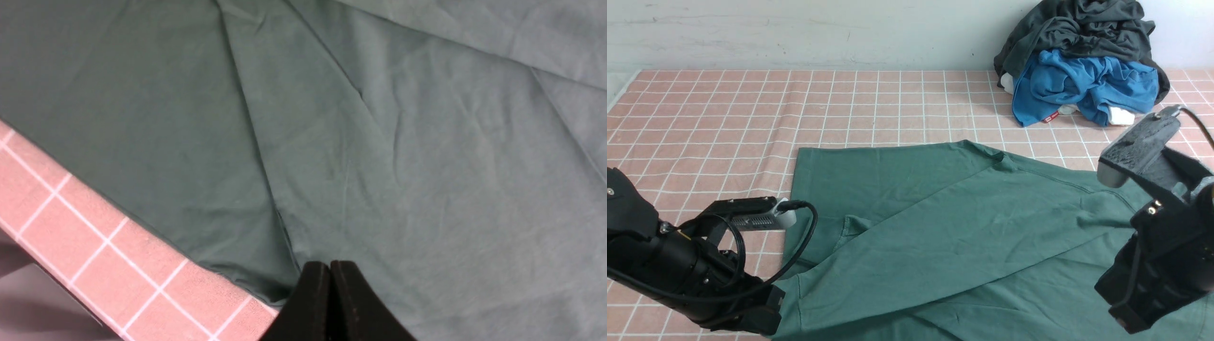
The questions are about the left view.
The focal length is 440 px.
Input: What is the depth value of point (150,12) in m? Roughly is fine. Leave out the unit.
Output: 0.30
Input: Would you say point (395,115) lies more than 0.13 metres from where the camera is?
Output: yes
Input: Less than 0.2 metres between the lens and the fabric seen at (431,166)?
Output: no
Input: Depth reading at point (584,59) in m? Roughly is fine. Leave out the unit.
Output: 0.28
Input: Identify the one closer to the camera: point (372,319) or point (277,252).
Output: point (372,319)
Input: What distance separates point (484,168) from the camera in m? Roughly is fine. Leave out the unit.
Output: 0.28
Input: From the camera, how far is point (390,164) in m? Roughly is fine. Leave out the unit.
Output: 0.29
Input: how far point (150,12) from the fabric seen at (431,166)
[m] Roughly is fine. Leave out the unit.
Output: 0.21
